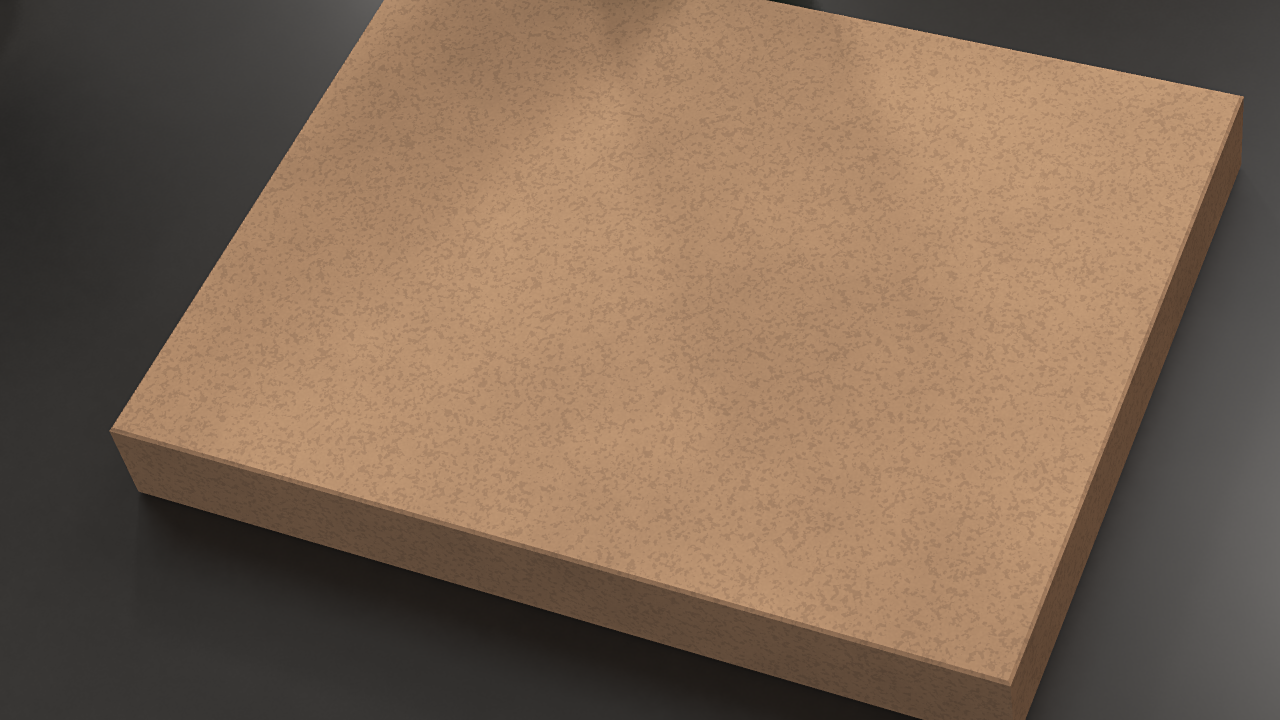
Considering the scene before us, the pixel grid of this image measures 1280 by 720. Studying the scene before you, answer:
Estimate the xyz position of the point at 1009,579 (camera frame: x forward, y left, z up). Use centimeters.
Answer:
(64.9, -8.5, -5.0)

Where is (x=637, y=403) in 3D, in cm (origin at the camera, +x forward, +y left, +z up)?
(69.5, 0.1, -1.1)

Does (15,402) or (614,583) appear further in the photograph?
(15,402)

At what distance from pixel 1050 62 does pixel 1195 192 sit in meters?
0.06

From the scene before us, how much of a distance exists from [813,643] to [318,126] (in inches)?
8.46

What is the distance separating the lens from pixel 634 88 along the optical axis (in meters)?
0.76

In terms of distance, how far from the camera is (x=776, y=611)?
0.65 m

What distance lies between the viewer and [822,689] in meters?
0.67

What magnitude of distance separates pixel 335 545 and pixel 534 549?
65 mm

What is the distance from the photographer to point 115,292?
2.560 feet

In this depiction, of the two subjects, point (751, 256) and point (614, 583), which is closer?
point (614, 583)

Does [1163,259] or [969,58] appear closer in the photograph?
[1163,259]

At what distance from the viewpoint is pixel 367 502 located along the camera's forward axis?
68.9cm

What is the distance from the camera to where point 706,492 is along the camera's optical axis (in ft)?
2.22

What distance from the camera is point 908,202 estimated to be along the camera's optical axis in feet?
2.37

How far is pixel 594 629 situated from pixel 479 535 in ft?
0.12

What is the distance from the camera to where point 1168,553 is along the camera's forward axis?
0.68m

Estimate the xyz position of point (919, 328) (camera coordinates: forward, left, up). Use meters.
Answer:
(0.697, -0.069, 0.008)

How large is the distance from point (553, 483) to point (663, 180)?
9.8cm

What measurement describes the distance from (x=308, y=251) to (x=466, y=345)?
2.23 inches

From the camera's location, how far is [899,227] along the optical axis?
718 mm
